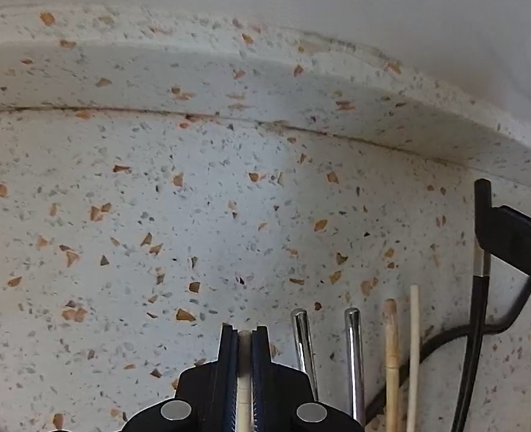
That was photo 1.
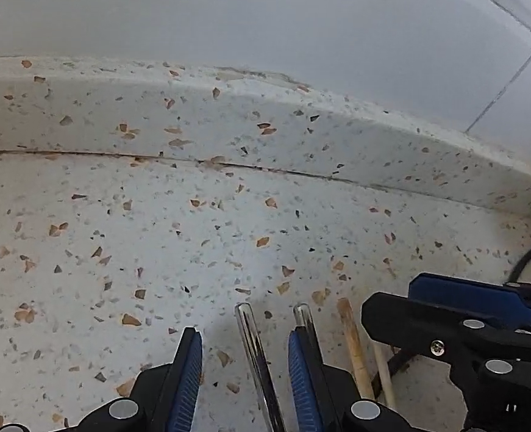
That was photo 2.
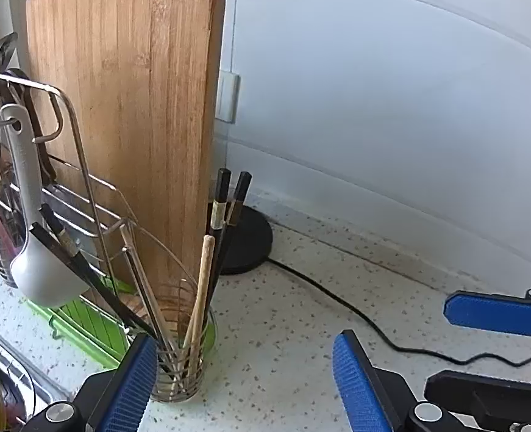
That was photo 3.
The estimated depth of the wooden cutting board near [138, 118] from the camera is 30.3 centimetres.
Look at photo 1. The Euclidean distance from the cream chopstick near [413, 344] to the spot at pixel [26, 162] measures 18.6 centimetres.
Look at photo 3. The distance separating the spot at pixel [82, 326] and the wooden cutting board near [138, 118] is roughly 29.0 centimetres.
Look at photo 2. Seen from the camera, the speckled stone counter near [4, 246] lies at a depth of 12.8 centimetres.
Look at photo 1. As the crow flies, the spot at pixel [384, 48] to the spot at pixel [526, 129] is 10.4 centimetres.
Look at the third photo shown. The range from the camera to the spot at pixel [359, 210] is 61.4 centimetres.
